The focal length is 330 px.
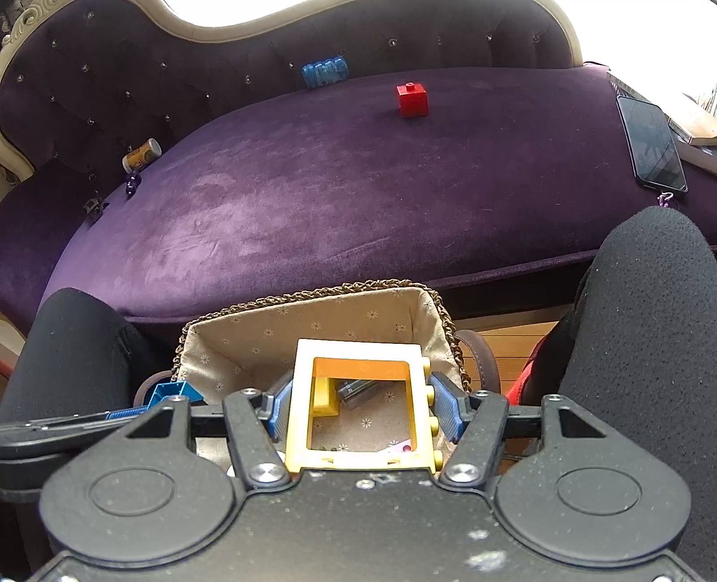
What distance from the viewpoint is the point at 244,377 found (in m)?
0.325

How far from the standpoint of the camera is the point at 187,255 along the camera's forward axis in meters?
0.333

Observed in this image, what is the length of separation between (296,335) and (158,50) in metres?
0.677

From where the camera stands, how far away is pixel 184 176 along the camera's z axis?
44.0 cm

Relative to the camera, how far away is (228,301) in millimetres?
299

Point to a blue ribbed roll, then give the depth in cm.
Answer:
(325, 72), 49.5 cm

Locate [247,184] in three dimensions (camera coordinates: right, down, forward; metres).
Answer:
(-0.148, -0.139, 0.379)

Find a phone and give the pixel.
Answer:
(652, 143)

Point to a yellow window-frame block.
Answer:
(302, 394)

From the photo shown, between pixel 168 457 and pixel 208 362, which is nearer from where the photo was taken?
pixel 168 457

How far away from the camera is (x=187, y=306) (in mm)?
306

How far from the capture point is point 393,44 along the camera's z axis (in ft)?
1.618

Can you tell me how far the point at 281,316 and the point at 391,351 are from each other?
166 millimetres

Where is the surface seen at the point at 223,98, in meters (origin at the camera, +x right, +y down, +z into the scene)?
(-0.300, -0.415, 0.561)

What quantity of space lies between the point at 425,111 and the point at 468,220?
0.208 metres

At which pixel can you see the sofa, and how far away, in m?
[335, 179], 0.346 m

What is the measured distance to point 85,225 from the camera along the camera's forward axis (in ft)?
1.527

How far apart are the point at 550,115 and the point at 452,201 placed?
0.243 m

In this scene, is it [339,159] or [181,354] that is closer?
[181,354]

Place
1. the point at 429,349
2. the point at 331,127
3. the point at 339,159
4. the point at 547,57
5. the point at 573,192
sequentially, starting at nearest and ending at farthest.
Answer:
the point at 429,349, the point at 573,192, the point at 339,159, the point at 331,127, the point at 547,57

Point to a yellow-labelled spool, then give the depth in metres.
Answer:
[140, 154], 0.531 metres

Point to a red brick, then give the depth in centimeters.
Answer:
(412, 100), 37.7 centimeters

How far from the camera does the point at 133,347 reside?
285mm
